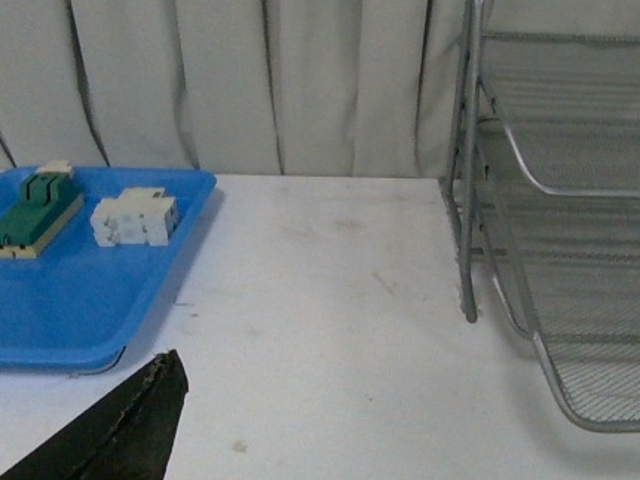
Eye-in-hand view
Which way should the gripper drift, right or left, to steer clear of the blue plastic tray seen at (x=52, y=293)? Answer: Right.
Does the white terminal block seen at (x=135, y=219) come before or after the image centre in a left-to-right scan? Answer: Before.
